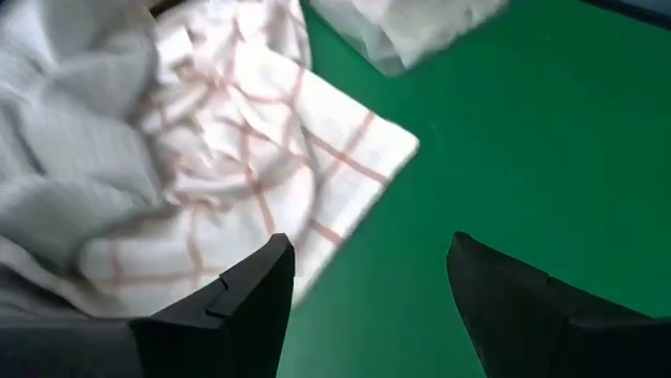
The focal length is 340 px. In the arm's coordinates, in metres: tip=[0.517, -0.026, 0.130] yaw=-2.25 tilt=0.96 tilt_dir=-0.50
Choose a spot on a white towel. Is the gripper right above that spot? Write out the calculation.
White towel: at (283, 159)
Spot straight below the gripper: (404, 326)
Error right in the picture ~ -0.072 m
Error up in the picture ~ 0.115 m
Picture right, in the arm's axes = (cos(yaw), sin(yaw)) = (cos(-2.25), sin(-2.25)) = (-0.628, -0.778)
Picture up, in the arm's axes = (-sin(yaw), cos(yaw)) = (0.778, -0.628)
Move = error right * picture right + error up * picture up = -0.072 * (-0.628, -0.778) + 0.115 * (0.778, -0.628) = (0.135, -0.016) m
Goal = tip + move = (0.517, -0.026) + (0.135, -0.016) = (0.652, -0.042) m
Distance to move = sqrt(0.135**2 + (-0.016)**2) = 0.136 m
Lined up (within 0.02 m)? 0.136 >= 0.02, so no
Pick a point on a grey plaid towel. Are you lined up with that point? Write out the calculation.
Grey plaid towel: at (80, 184)
Spot straight below the gripper: (404, 326)
Error right in the picture ~ -0.201 m
Error up in the picture ~ 0.087 m
Picture right, in the arm's axes = (cos(yaw), sin(yaw)) = (cos(-2.25), sin(-2.25)) = (-0.628, -0.778)
Picture up, in the arm's axes = (-sin(yaw), cos(yaw)) = (0.778, -0.628)
Move = error right * picture right + error up * picture up = -0.201 * (-0.628, -0.778) + 0.087 * (0.778, -0.628) = (0.194, 0.102) m
Goal = tip + move = (0.517, -0.026) + (0.194, 0.102) = (0.711, 0.076) m
Distance to move = sqrt(0.194**2 + 0.102**2) = 0.219 m
Lined up (within 0.02 m)? 0.219 >= 0.02, so no
